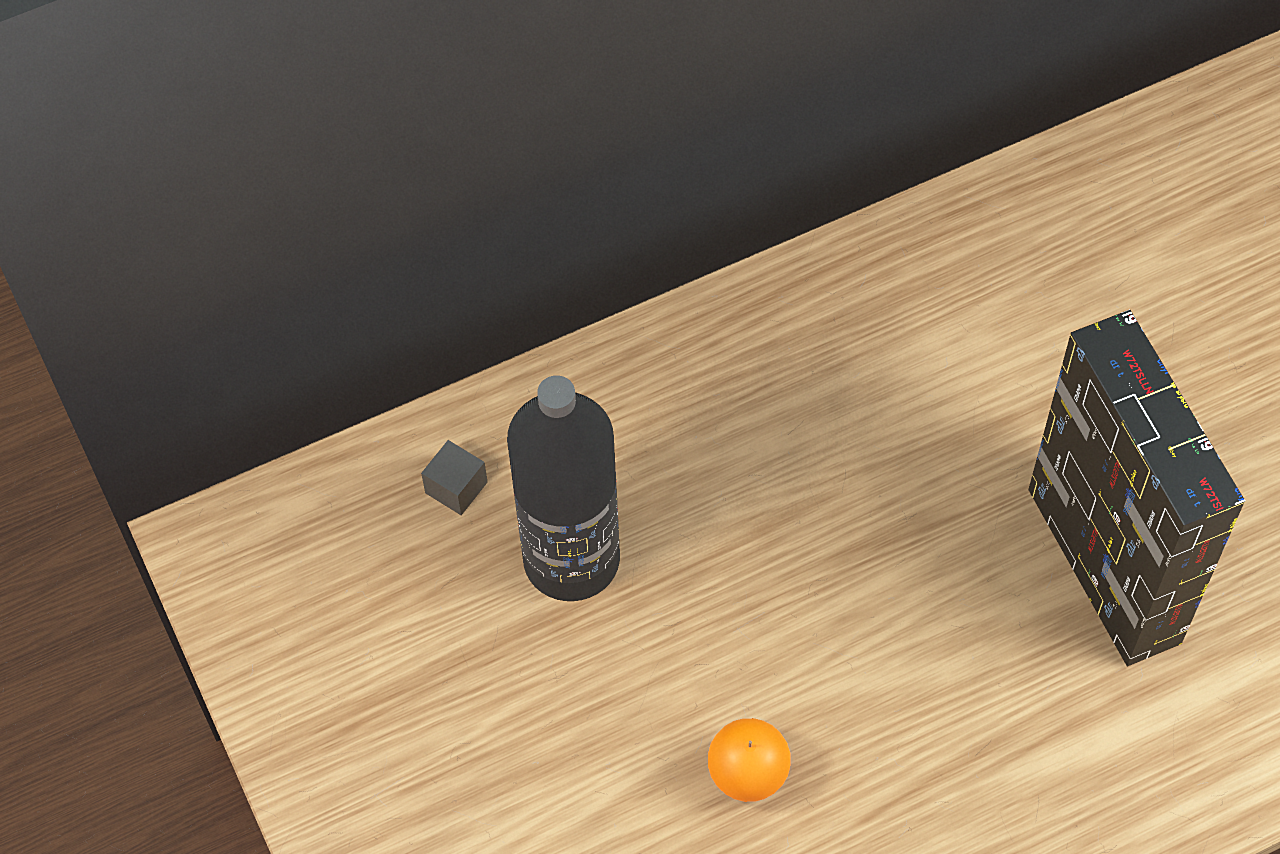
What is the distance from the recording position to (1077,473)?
2171 mm

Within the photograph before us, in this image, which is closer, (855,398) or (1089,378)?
(1089,378)

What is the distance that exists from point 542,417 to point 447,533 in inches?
12.07

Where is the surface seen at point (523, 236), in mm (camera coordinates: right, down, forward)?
(-113, -184, 2454)

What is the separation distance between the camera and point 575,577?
2.226 m

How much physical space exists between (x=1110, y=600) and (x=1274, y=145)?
0.553 m

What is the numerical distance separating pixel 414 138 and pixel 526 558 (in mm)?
384

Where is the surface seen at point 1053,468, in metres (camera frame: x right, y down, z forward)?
(0.363, 0.036, 2.226)

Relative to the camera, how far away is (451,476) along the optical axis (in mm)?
2285

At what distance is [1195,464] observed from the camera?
6.569ft

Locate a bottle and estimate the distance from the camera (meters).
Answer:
(565, 491), 2.076 meters

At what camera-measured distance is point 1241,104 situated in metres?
2.511

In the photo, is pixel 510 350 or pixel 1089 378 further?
pixel 510 350

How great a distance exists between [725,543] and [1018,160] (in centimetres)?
50.6

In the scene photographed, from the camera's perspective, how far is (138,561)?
8.652 feet

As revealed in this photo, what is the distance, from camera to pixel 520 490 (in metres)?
2.112

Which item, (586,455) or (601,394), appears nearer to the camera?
(586,455)

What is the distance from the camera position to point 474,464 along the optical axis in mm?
2291
